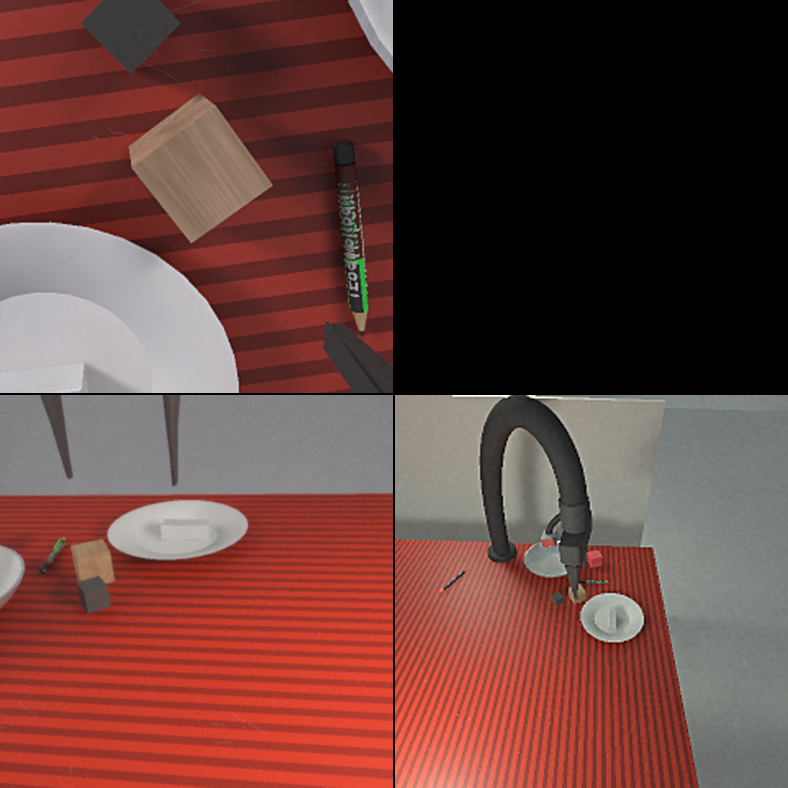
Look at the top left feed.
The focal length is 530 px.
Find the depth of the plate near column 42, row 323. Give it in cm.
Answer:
22.1 cm
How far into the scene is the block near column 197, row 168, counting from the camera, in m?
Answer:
0.179 m
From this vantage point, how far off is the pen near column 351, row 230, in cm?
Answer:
22.5 cm
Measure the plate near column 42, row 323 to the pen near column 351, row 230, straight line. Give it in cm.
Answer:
13.3 cm
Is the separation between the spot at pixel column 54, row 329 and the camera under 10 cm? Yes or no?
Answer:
no
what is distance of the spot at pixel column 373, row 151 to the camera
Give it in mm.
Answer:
224 mm
